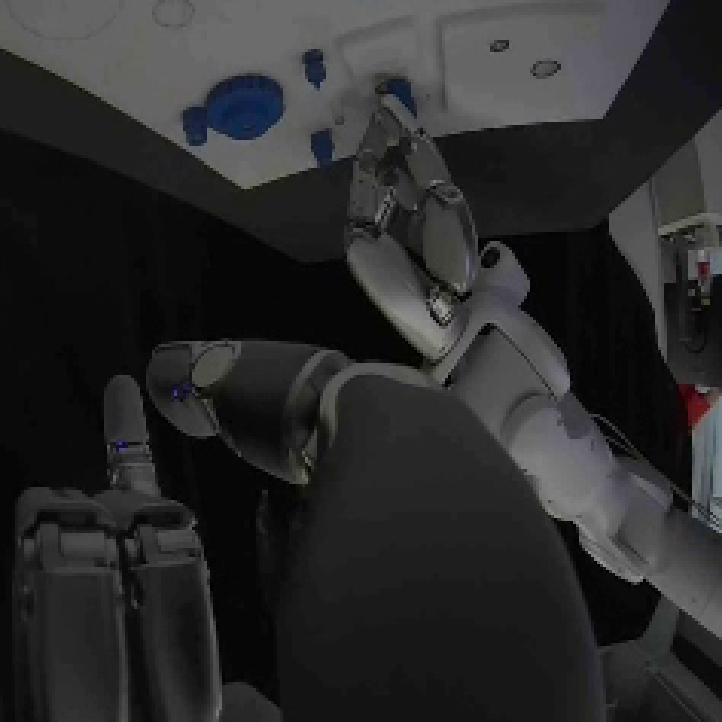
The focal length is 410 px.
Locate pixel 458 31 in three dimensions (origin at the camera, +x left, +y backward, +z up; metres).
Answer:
(-0.075, -0.250, 0.172)

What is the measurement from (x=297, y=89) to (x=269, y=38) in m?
0.062

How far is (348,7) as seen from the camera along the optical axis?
22.7 cm

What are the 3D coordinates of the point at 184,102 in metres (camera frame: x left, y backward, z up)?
(0.121, -0.274, 0.164)

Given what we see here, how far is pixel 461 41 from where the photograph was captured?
0.259 metres

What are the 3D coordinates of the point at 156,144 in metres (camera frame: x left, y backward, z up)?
(0.168, -0.320, 0.163)

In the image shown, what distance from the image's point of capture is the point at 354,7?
228 mm

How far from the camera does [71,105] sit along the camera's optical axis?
8.98 inches

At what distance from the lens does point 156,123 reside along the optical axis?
0.288 metres

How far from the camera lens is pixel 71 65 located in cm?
19.4

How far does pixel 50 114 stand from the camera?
0.226 metres

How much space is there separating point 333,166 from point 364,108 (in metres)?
0.119

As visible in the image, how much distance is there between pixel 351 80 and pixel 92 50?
0.602ft

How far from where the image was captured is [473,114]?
361 mm

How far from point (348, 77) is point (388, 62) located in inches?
1.39

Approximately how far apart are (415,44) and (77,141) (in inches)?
10.50

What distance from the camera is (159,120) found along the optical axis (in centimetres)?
28.6
